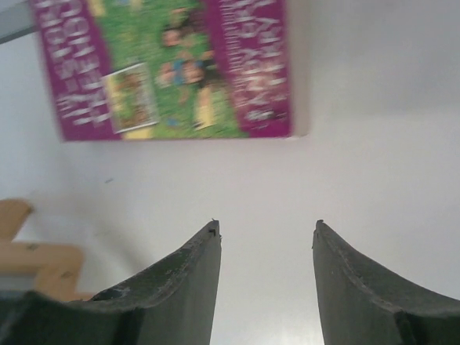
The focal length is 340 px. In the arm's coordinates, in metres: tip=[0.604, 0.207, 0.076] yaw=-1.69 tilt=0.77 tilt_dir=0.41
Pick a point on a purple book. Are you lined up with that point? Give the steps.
Purple book: at (167, 68)
Where the gripper would land if it went straight down: (314, 193)
Error right in the picture ≈ -0.086 m
Error up in the picture ≈ 0.073 m
Picture right, in the arm's axes = (cos(yaw), sin(yaw)) = (cos(-1.69), sin(-1.69)) = (-0.119, -0.993)
Picture up, in the arm's axes = (-sin(yaw), cos(yaw)) = (0.993, -0.119)
Move = error right · picture right + error up · picture up = -0.086 · (-0.119, -0.993) + 0.073 · (0.993, -0.119) = (0.083, 0.077) m
Target = tip + move = (0.604, 0.207) + (0.083, 0.077) = (0.687, 0.284) m
Distance to move = √(0.083² + 0.077²) = 0.113 m
Lined up (within 0.02 m)? 0.113 ≥ 0.02, so no
